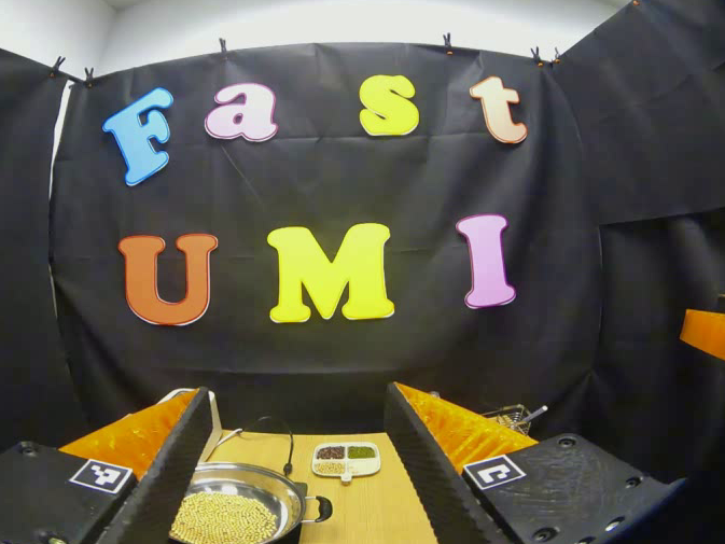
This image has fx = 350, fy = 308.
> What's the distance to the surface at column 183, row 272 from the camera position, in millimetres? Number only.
886
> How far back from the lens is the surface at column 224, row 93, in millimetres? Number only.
906
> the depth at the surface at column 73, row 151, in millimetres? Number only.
822
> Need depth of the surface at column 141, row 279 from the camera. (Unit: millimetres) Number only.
857
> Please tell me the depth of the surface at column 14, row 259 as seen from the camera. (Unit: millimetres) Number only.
622
